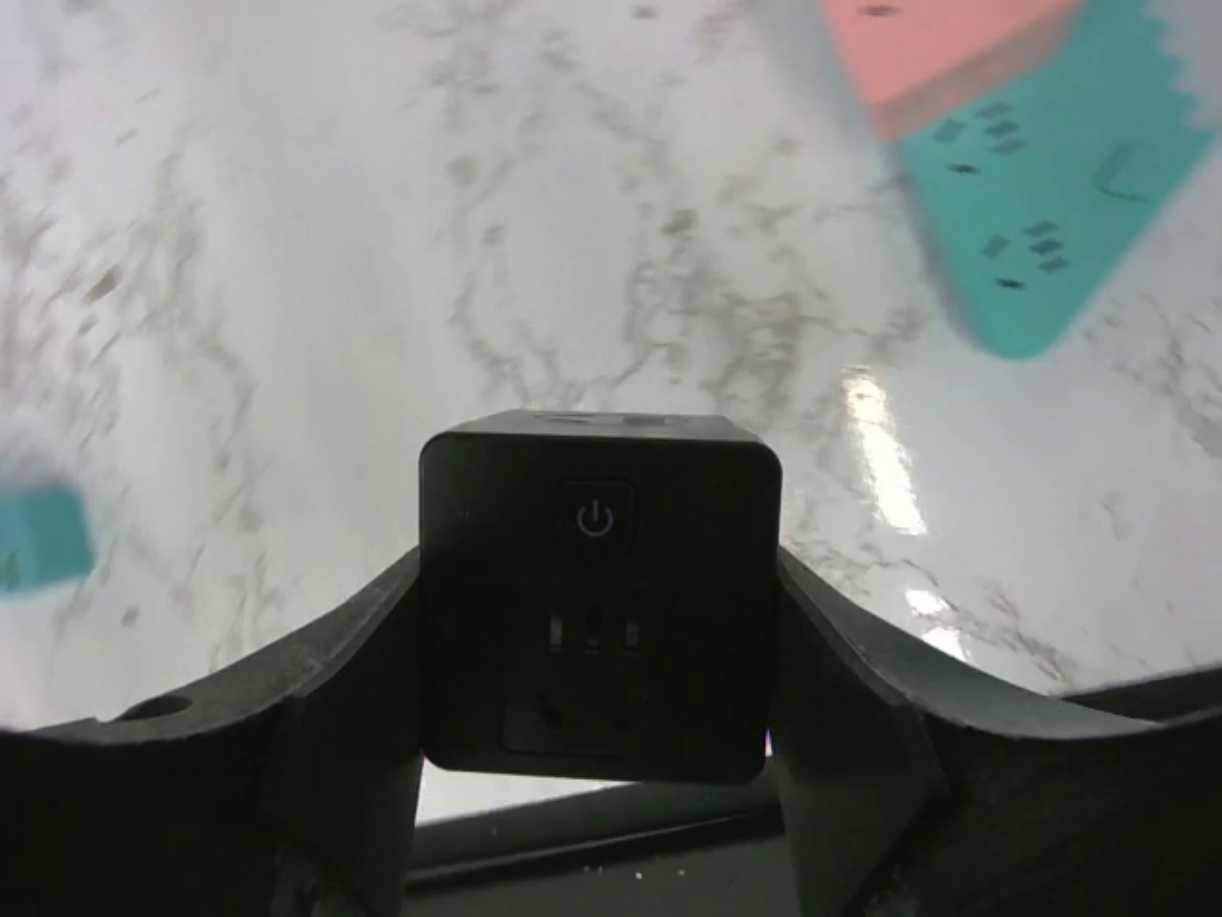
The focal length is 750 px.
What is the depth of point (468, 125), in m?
0.315
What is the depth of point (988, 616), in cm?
29.8
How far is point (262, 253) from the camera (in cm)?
34.2
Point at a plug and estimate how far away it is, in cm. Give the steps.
Position in the image: (600, 545)
Edge pixels: (420, 591), (774, 601)
Span in pixels = sqrt((774 - 420)**2 + (601 - 591)**2) = 354 px
True span ~ 5.7 cm
Depth = focal length * true span / span in pixels = 750 * 5.7 / 354 = 12.1 cm
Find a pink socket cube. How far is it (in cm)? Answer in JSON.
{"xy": [923, 58], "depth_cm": 19.9}
